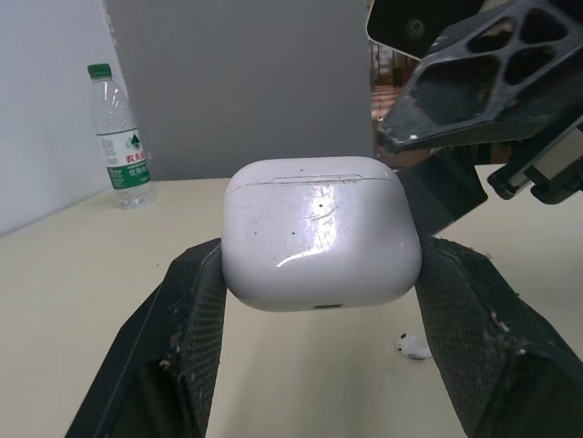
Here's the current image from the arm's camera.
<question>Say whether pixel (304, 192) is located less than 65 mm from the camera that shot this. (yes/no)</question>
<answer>no</answer>
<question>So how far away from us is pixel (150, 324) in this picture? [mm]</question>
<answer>Depth: 64 mm.</answer>
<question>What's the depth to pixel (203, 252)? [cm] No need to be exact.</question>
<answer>9 cm, roughly.</answer>
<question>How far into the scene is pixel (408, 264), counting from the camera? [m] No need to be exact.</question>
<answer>Maybe 0.09 m.</answer>
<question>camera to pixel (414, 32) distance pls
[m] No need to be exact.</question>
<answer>Around 0.13 m.</answer>
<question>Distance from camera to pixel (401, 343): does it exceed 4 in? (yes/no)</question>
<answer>yes</answer>
